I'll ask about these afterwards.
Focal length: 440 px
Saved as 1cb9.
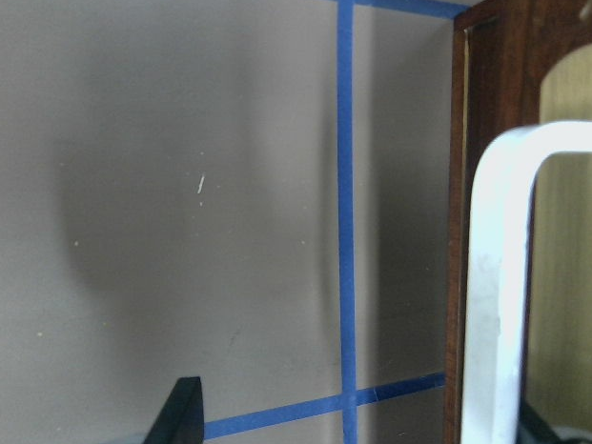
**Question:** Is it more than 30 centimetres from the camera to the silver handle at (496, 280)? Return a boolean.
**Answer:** False

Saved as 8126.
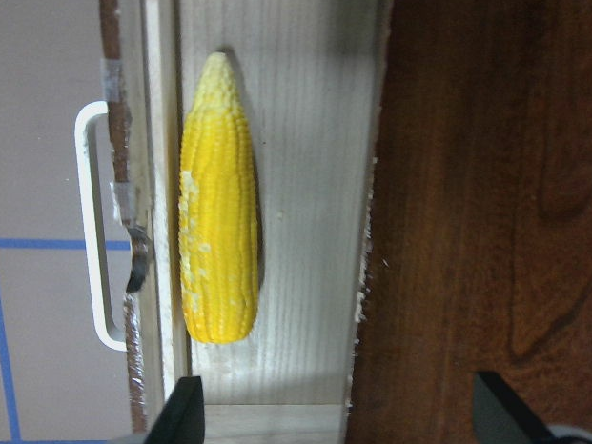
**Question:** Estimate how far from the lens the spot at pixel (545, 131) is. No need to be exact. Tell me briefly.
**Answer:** 21 centimetres.

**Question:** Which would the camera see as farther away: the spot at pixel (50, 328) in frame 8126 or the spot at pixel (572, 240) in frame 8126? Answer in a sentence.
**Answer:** The farther one is the spot at pixel (50, 328) in frame 8126.

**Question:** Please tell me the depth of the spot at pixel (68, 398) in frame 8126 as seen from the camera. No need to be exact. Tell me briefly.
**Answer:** 49 centimetres from the camera.

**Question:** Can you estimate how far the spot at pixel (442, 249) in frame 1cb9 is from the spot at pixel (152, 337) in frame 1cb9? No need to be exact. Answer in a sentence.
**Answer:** It's about 19 centimetres.

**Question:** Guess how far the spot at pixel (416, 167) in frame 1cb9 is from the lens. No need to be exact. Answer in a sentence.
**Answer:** It's 28 centimetres away.

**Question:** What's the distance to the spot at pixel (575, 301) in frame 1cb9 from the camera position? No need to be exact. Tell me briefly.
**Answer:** Looks like 15 centimetres.

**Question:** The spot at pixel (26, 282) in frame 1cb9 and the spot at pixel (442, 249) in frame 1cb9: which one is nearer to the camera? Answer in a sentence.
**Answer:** The spot at pixel (26, 282) in frame 1cb9 is closer.

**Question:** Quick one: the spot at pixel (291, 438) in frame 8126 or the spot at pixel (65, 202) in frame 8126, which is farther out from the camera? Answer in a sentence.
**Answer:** The spot at pixel (65, 202) in frame 8126 lies farther out.

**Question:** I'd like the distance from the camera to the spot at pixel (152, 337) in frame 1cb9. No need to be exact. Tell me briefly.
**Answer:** About 23 centimetres.

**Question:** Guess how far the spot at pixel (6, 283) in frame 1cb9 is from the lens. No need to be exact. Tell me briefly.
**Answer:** About 21 centimetres.

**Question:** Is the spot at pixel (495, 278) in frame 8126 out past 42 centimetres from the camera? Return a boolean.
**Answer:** False

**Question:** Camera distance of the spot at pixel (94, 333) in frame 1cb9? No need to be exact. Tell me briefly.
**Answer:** Roughly 22 centimetres from the viewpoint.

